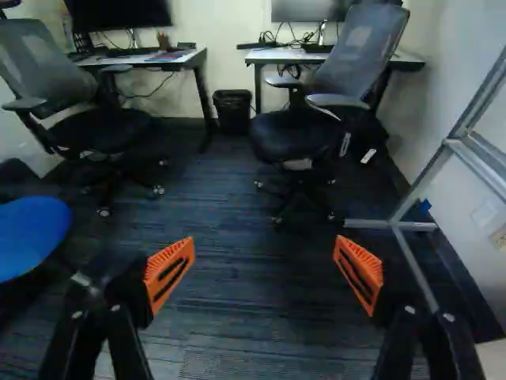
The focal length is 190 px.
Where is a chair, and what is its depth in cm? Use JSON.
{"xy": [95, 131], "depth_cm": 108.8}
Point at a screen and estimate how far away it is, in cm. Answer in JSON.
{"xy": [118, 13], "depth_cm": 140.7}
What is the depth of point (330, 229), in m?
1.201
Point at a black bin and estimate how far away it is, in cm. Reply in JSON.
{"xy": [233, 110], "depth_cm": 183.7}
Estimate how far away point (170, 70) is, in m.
1.336
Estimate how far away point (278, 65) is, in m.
1.684
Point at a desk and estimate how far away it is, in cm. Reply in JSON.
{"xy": [145, 58], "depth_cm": 140.2}
